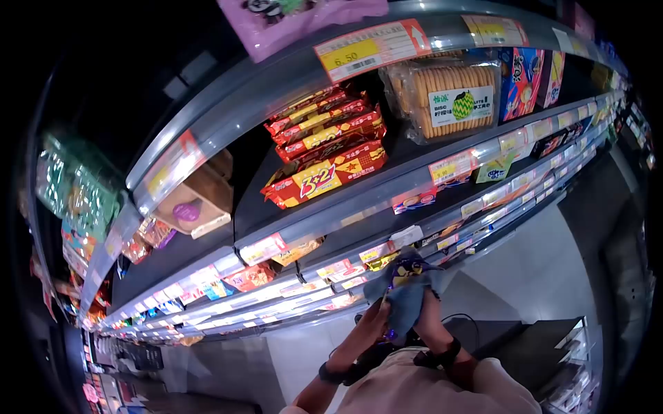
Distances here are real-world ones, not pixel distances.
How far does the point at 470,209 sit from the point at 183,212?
2.282 ft

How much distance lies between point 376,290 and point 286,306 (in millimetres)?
667

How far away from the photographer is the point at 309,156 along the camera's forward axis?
0.32 meters

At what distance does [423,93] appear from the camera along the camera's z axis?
9.52 inches

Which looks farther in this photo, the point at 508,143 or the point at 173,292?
the point at 173,292

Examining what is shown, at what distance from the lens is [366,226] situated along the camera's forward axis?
1.850 ft

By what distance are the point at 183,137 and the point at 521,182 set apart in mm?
789

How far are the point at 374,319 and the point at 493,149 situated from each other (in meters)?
0.38

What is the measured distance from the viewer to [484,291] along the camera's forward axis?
114.5 centimetres

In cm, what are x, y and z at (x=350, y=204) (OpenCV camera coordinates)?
(1.9, -2.7, 33.2)

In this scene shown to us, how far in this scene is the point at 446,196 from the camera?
0.53 meters

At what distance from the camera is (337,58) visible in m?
0.13

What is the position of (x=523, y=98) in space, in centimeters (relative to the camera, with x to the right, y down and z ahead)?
(35.0, -23.5, 23.1)

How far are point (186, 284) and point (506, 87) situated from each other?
30.66 inches

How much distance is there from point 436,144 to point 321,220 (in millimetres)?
229

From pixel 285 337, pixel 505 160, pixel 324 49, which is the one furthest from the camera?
pixel 285 337

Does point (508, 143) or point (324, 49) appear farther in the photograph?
point (508, 143)

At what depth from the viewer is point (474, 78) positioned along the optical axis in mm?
212

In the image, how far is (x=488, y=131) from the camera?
282 millimetres

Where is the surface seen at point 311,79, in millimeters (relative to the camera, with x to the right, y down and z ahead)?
(-21, -112, 139)

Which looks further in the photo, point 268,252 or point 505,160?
point 505,160

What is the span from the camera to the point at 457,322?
115.1cm

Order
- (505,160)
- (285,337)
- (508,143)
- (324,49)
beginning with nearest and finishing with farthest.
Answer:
1. (324,49)
2. (508,143)
3. (505,160)
4. (285,337)
